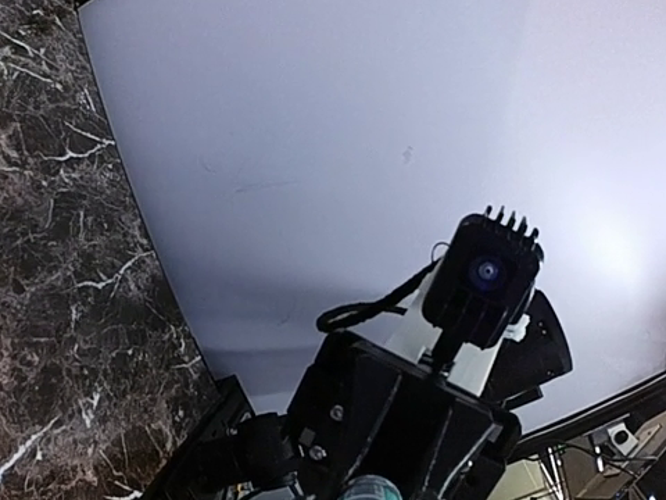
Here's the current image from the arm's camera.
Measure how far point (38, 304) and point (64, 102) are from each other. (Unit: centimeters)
~29.7 centimeters
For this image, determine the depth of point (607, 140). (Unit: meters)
0.641 meters or so.
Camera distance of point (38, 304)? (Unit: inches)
Point (38, 304) sits about 15.6 inches away.
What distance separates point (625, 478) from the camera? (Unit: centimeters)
Looks like 53.9 centimeters.
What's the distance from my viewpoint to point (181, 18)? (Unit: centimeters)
69.6 centimeters or so.
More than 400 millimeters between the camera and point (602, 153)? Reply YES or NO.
YES
